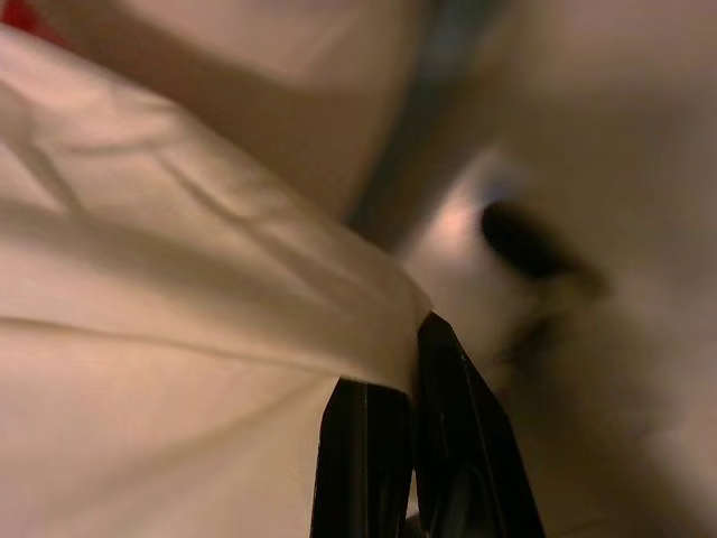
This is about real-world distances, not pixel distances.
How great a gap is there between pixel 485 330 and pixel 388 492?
0.925 ft

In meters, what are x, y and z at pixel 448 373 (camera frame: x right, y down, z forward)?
(0.015, 0.018, 0.075)

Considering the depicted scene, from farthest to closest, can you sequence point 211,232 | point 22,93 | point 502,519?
point 22,93
point 211,232
point 502,519

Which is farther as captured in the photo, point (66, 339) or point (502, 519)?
point (66, 339)

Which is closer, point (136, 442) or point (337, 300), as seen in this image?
point (337, 300)

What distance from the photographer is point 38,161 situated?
0.371 feet

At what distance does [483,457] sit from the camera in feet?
0.237

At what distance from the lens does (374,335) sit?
0.079 metres

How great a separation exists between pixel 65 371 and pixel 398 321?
0.084m

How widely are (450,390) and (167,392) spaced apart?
7.0cm

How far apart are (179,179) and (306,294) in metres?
0.044

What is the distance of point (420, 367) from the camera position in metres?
0.077

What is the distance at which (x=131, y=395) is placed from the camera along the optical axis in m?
0.110

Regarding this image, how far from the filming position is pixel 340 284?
0.079 m

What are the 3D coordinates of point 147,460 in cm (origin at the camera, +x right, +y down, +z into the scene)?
(-5.1, 4.8, 11.1)

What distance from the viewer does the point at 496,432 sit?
6.9cm

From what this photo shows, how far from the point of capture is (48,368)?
0.361 feet

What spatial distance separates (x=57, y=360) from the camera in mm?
110

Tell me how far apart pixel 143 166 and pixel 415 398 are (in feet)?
0.260

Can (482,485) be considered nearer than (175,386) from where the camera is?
Yes

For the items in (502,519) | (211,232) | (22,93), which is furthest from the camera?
(22,93)

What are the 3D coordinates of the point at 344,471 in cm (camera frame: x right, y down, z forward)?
(-0.2, 2.9, 6.4)
